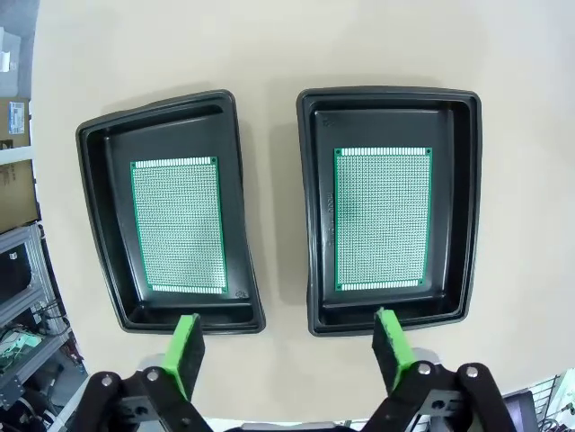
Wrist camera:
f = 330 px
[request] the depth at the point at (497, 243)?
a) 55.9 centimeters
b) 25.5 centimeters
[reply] b) 25.5 centimeters
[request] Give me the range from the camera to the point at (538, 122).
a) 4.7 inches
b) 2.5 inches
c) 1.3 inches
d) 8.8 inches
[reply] d) 8.8 inches
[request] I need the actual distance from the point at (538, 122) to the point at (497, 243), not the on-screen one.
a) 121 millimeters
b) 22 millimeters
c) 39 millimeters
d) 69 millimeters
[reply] a) 121 millimeters
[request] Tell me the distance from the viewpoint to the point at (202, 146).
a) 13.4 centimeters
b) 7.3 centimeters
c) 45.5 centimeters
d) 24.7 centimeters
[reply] d) 24.7 centimeters
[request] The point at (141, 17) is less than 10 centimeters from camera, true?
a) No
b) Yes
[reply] a) No
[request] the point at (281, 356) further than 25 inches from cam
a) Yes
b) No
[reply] b) No
